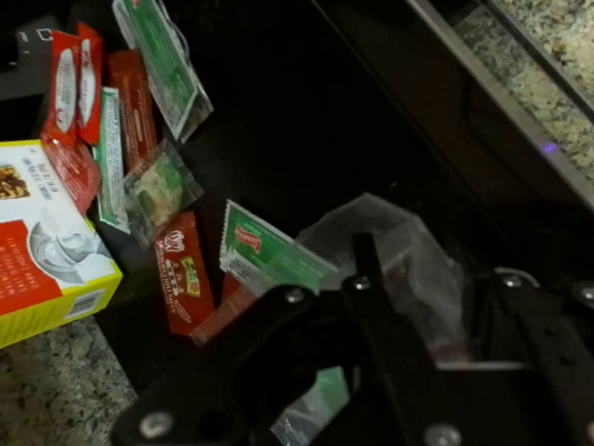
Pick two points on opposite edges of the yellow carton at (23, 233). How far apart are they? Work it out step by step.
Real span ≈ 14.9 cm
Edges: (23, 140), (23, 339)
Apparent span = 339 - 140 = 199 px
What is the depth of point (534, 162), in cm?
16.4
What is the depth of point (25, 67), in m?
0.426
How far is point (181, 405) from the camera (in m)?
0.083
